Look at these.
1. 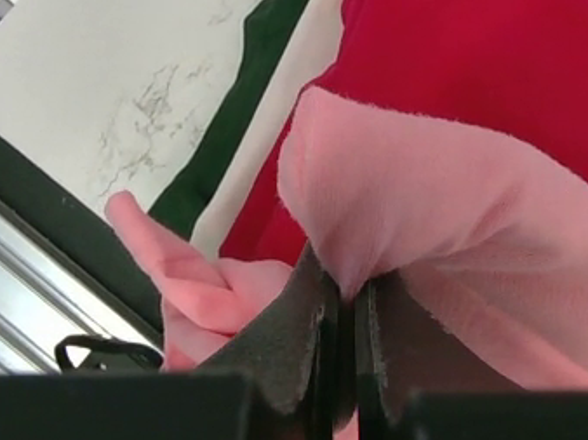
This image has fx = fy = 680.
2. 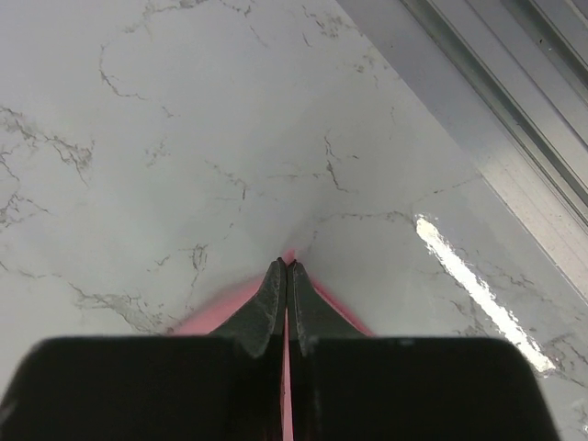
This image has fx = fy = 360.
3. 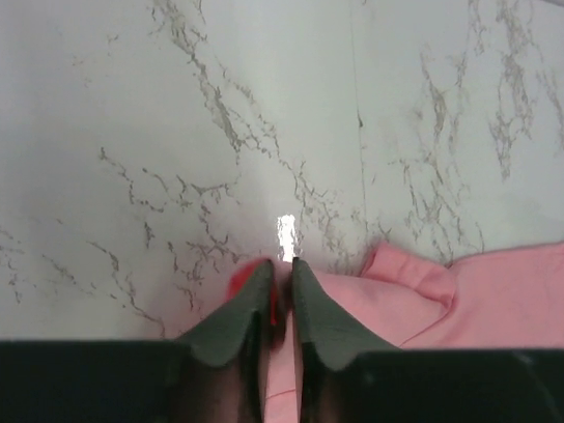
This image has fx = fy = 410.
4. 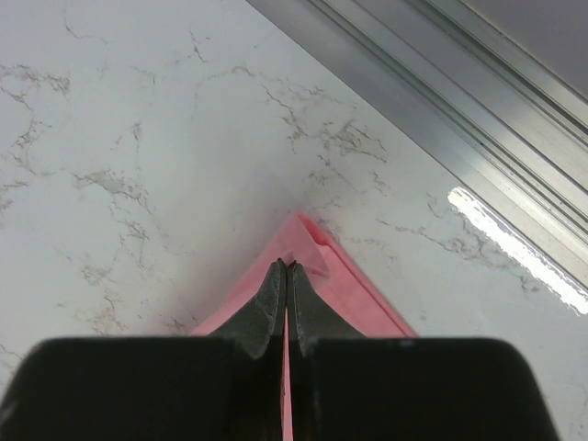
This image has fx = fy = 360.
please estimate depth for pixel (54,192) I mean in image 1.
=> 15 inches.
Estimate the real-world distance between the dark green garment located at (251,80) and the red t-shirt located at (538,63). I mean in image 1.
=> 6 inches.
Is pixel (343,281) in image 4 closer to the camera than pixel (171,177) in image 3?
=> No.
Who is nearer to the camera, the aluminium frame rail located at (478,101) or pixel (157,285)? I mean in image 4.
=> The aluminium frame rail located at (478,101).
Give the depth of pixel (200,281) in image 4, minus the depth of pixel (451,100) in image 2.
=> 5 inches.
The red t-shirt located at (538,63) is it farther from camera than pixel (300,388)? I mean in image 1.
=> Yes.
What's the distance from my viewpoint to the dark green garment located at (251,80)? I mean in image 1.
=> 14 inches.
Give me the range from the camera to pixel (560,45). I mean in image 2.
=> 5 inches.
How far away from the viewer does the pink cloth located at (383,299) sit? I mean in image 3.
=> 8 inches.
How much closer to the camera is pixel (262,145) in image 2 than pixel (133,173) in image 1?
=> 9 inches.
